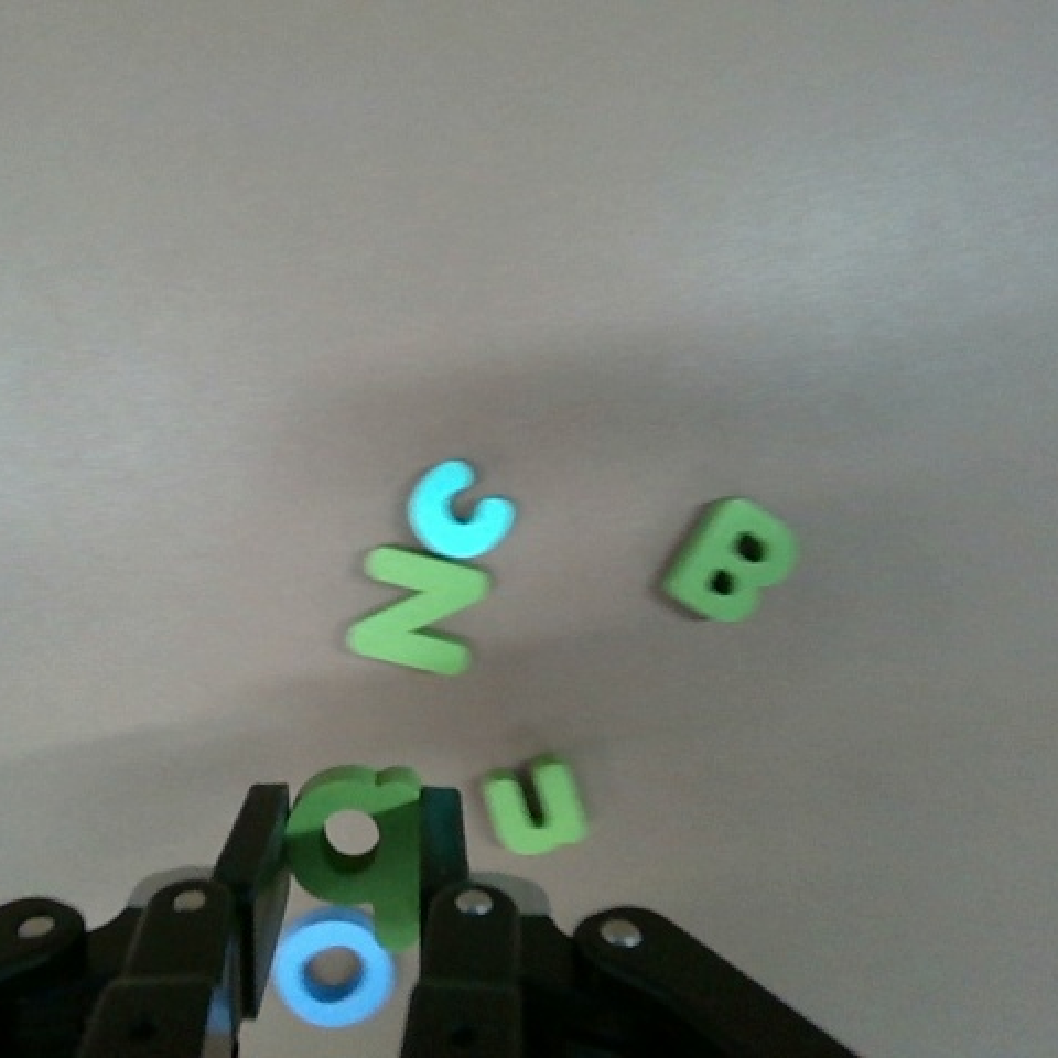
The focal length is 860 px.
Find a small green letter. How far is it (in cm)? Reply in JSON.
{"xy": [739, 552], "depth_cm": 23.4}
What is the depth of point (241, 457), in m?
0.225
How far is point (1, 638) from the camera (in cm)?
22.8
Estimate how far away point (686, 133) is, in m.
0.220
